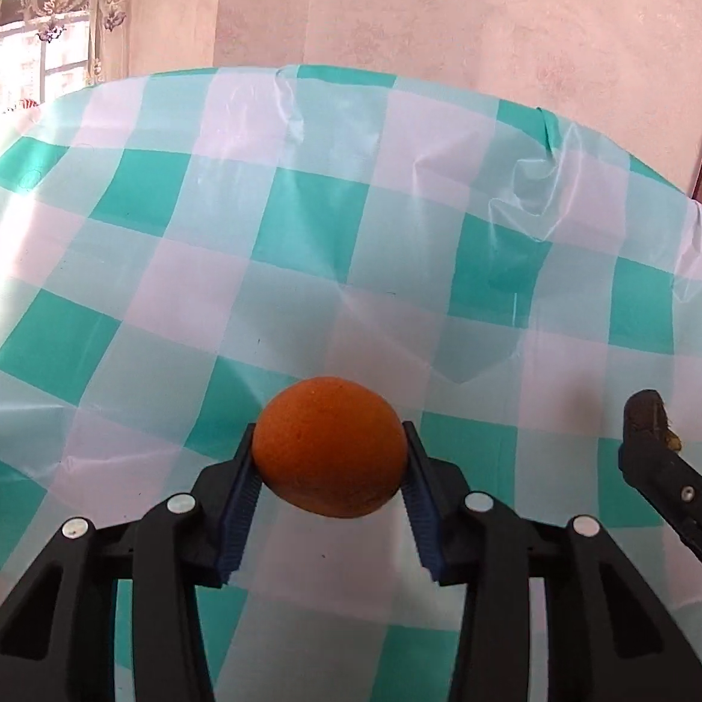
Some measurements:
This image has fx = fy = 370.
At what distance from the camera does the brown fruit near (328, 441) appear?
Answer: 91 mm
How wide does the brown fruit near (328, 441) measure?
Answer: 43 mm
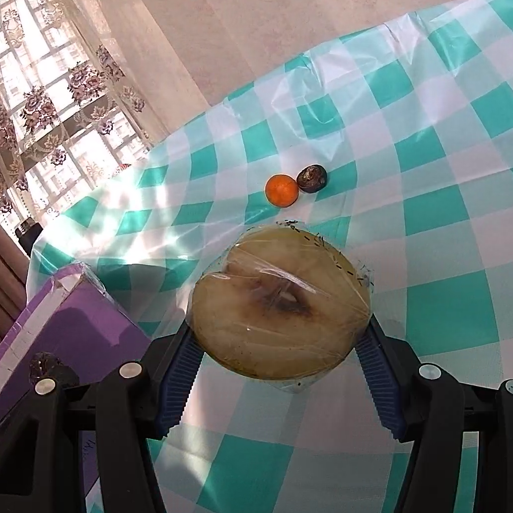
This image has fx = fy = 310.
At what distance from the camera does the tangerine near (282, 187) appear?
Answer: 389 mm
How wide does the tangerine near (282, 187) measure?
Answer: 44 mm
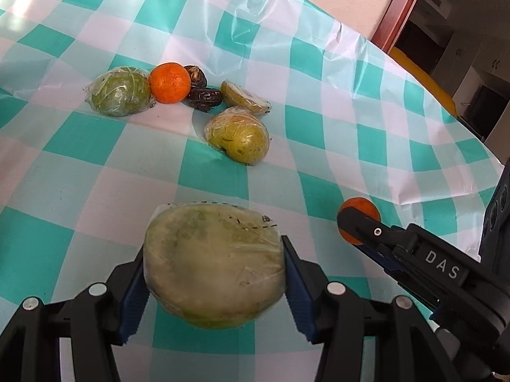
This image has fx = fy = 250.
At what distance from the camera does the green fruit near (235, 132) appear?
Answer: 206 mm
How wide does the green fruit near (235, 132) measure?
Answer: 58 mm
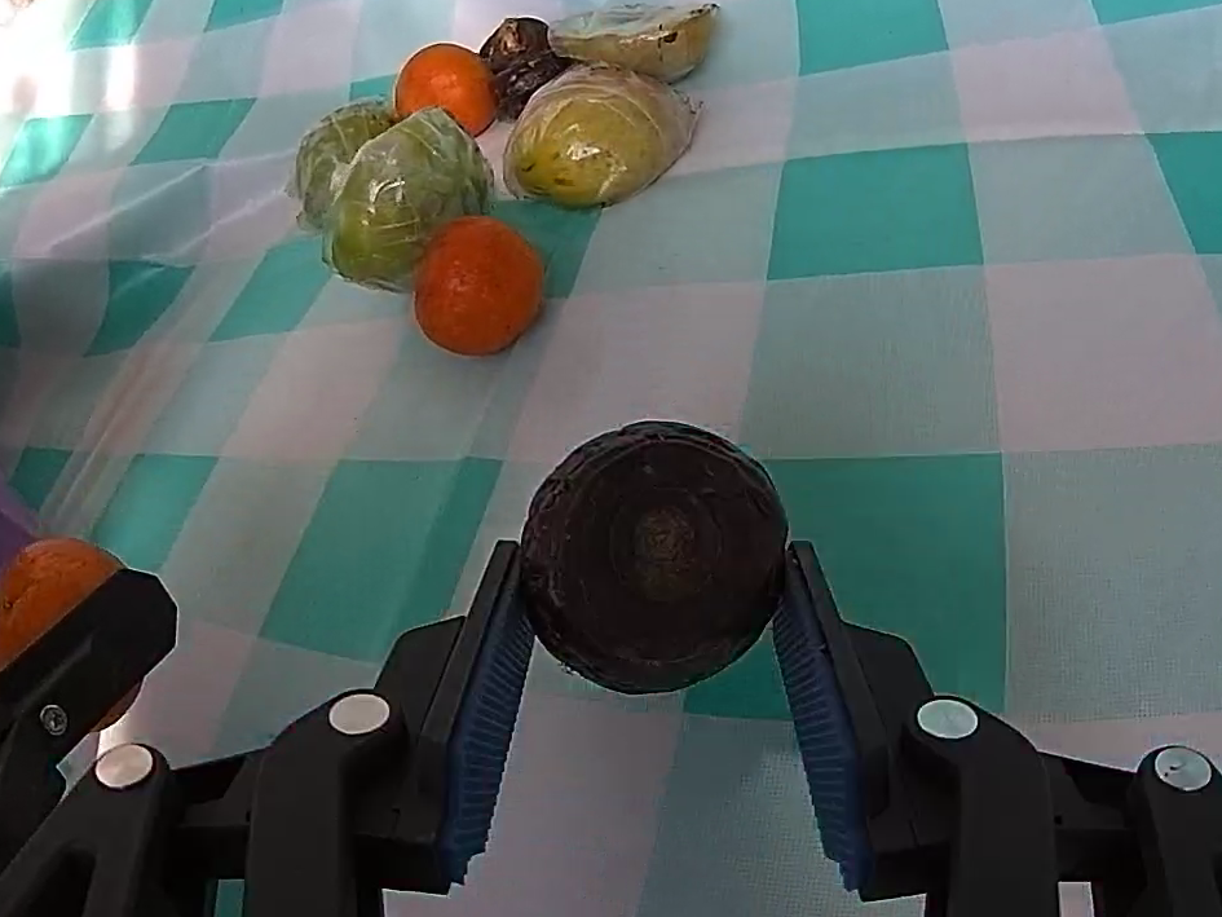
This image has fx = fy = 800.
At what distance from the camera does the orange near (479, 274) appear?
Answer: 200 mm
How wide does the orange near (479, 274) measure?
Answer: 35 mm
